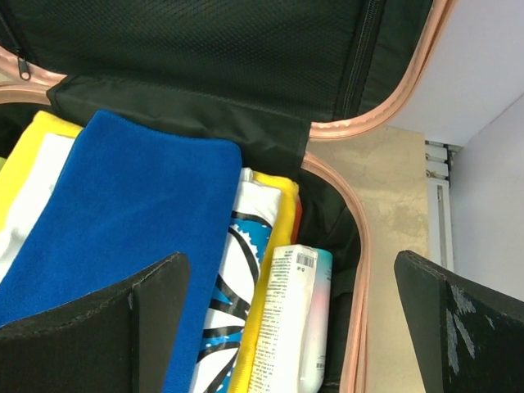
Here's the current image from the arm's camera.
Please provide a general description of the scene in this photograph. An open black case with pinkish-copper trim holds several folded or packed items, including a blue piece that looks like fabric and others in yellow, white and patterned designs. White containers are tucked along the right side of the case. Two dark gripper fingers appear at the lower edges of the view.
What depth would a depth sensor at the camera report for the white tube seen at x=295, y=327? 29 cm, roughly.
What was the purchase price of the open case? The photo cannot show its price.
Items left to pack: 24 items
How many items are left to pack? There are 24 items left to pack.
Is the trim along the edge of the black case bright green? No, it is pinkish-copper.
